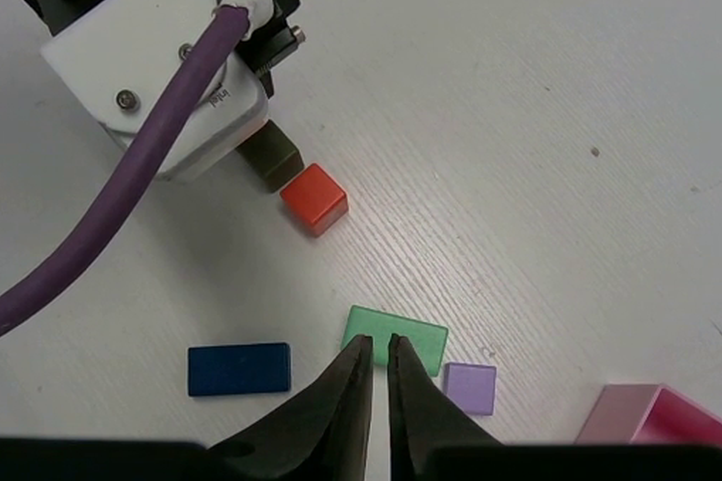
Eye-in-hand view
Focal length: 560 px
Which edge should a side-to-side scan start from, left or right, if the blue brick at [257, 368] is meant to come after the purple cube at [468, 385]?
A: right
B: left
Answer:
A: right
Suppose the purple cube at [468, 385] is pushed on its right side, camera view. Does it slide toward the blue brick at [257, 368]?
A: no
B: yes
Answer:
B: yes
To bring the red block at [314, 195] within the gripper's grasp, should the gripper travel toward the camera image's right side?
A: no
B: yes
Answer:
A: no
Would a leftward sideways sweep of the gripper, in the camera's view, be the direction that could clip the red block at [314, 195]?
A: yes
B: no
Answer:
A: yes
